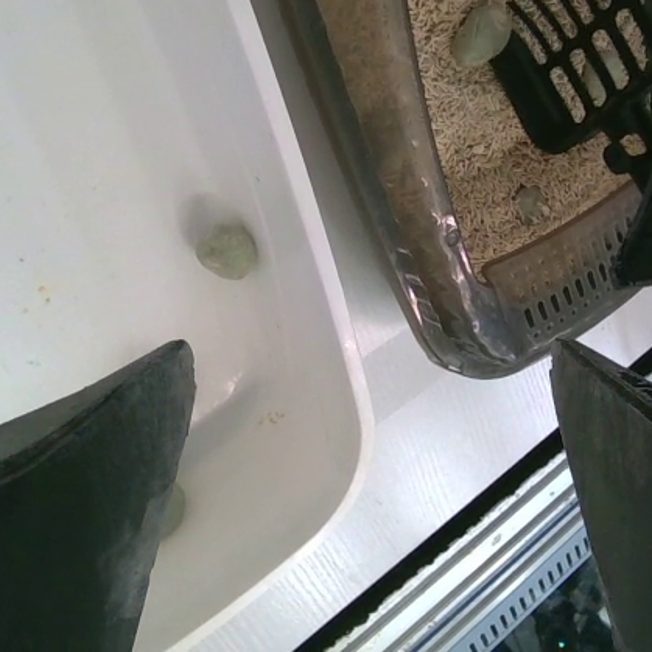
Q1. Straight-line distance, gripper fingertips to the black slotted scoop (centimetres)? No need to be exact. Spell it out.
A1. Twenty-four centimetres.

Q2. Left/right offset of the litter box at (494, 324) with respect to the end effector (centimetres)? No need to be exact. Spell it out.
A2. Right by six centimetres.

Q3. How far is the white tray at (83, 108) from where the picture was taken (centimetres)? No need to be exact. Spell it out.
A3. Twenty-six centimetres.

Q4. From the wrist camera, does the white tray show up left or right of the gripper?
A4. Left.

